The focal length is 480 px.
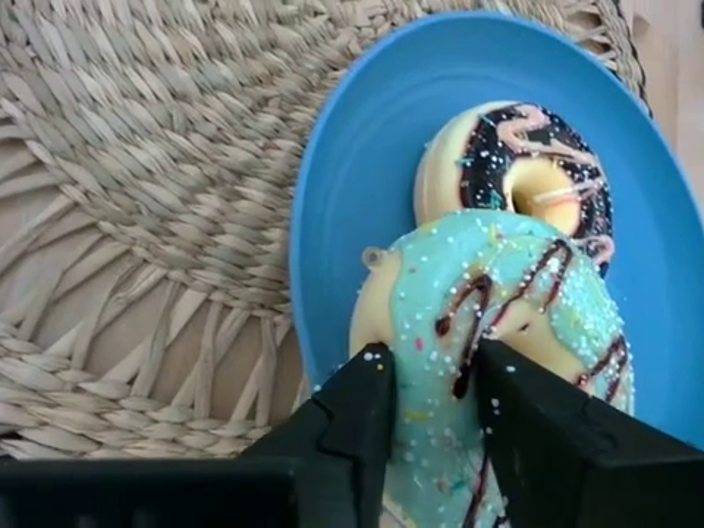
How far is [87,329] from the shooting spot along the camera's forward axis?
5.14 inches

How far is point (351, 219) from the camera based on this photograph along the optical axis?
0.507 ft

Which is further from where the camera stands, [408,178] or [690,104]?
[690,104]

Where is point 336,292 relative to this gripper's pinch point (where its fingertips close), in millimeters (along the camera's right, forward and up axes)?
(-22, 37, 11)

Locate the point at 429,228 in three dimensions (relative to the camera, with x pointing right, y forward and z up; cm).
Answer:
(1.8, 11.0, 0.8)

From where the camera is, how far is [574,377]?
10.6 cm

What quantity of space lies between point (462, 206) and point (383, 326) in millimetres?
60

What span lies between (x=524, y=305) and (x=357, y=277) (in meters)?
0.060

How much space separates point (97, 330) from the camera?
0.132m

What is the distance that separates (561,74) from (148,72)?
0.154 metres

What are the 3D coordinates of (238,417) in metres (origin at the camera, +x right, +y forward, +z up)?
(-0.033, 0.141, -0.045)

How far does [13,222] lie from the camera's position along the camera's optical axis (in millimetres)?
129

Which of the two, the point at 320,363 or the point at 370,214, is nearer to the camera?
the point at 320,363

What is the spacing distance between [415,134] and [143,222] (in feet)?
0.311

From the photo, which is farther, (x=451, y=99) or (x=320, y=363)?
(x=451, y=99)

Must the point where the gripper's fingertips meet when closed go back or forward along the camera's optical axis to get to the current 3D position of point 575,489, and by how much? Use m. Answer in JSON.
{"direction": "back", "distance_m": 0.050}

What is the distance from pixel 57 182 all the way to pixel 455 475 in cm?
12.7

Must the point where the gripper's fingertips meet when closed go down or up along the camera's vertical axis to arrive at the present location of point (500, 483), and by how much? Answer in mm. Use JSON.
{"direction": "down", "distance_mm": 21}

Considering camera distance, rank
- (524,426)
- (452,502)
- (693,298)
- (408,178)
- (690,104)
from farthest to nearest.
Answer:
(690,104)
(693,298)
(408,178)
(452,502)
(524,426)

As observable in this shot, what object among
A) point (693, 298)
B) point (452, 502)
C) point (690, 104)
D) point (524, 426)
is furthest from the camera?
point (690, 104)

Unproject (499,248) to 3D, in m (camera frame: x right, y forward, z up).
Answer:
(0.034, 0.106, 0.003)

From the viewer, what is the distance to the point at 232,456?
0.138 m

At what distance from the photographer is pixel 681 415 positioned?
6.91 inches

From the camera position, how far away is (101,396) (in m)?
0.129

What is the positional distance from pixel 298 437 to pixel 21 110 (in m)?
0.128

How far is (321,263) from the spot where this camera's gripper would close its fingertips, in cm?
4.8

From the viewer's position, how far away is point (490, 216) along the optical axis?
111mm
